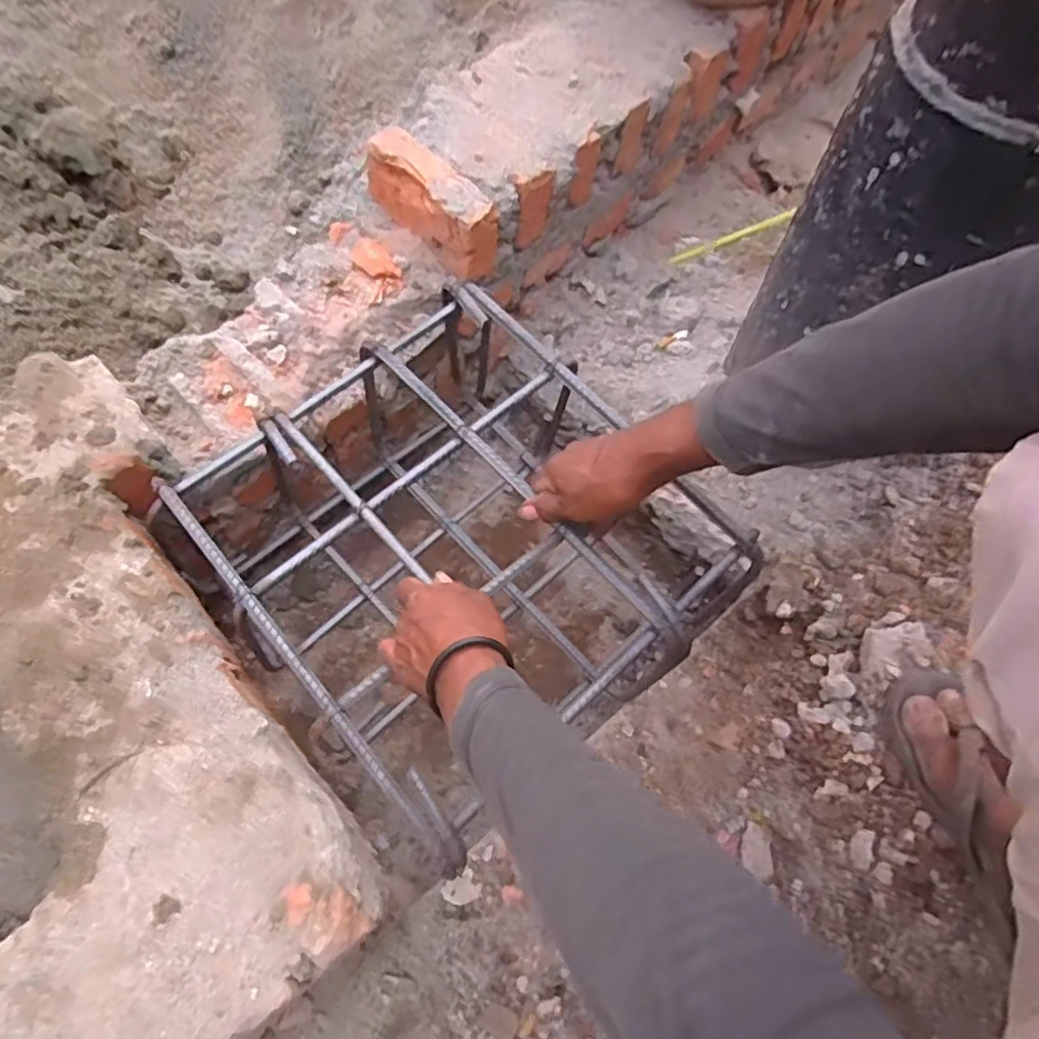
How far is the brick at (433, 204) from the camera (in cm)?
71.6
